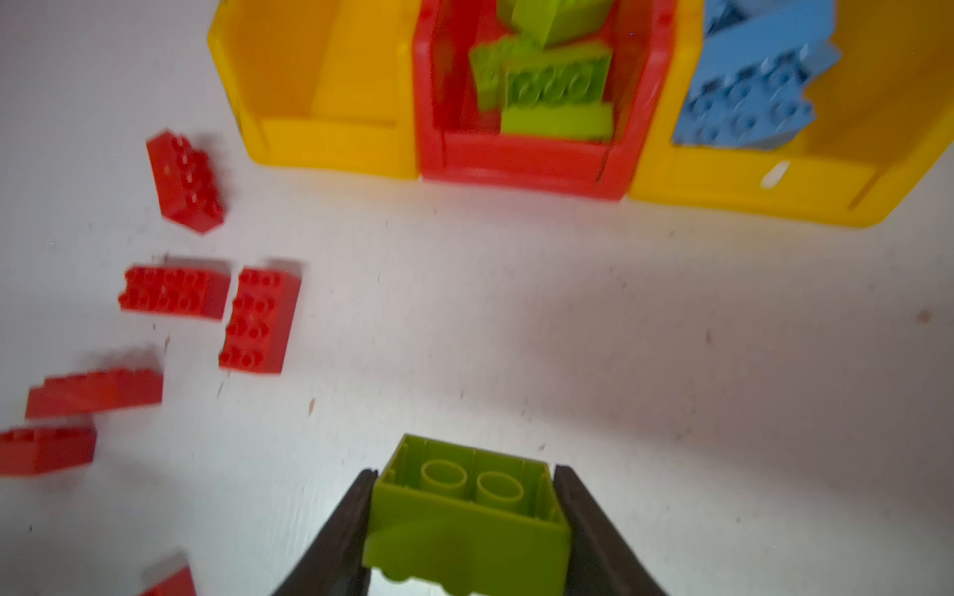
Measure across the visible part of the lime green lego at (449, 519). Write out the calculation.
True span ≈ 4.8 cm
Opposite edges: (371, 503), (570, 544)
Span in the image = √((570 − 371)² + (544 − 503)²) = 203 px
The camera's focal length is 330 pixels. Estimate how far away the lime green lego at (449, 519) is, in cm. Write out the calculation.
Depth = focal length × true span / span in the image = 330 × 4.8 / 203 = 7.8 cm
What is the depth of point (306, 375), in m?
0.224
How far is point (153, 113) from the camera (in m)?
0.290
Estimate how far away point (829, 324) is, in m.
0.187
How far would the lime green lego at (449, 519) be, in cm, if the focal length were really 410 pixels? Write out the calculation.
Depth = focal length × true span / span in the image = 410 × 4.8 / 203 = 9.7 cm
